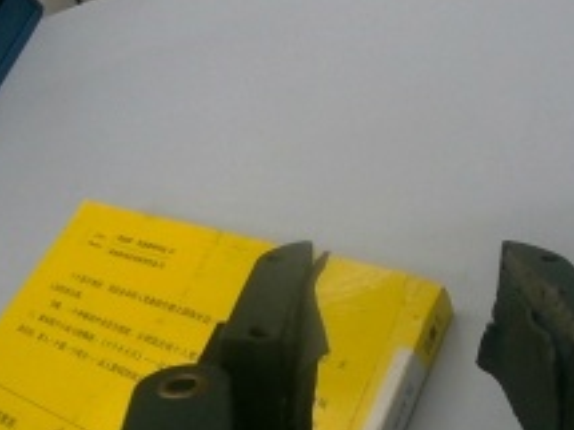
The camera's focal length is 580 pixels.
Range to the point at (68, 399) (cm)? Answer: I'd estimate 17 centimeters.
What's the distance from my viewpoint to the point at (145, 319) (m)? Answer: The depth is 0.18 meters.
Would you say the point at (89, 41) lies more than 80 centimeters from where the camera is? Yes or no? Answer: No
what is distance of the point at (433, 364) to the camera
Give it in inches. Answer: I'd say 6 inches.
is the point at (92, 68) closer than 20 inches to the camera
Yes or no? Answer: Yes
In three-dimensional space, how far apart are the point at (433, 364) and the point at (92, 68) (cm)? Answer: 29 centimeters or so.
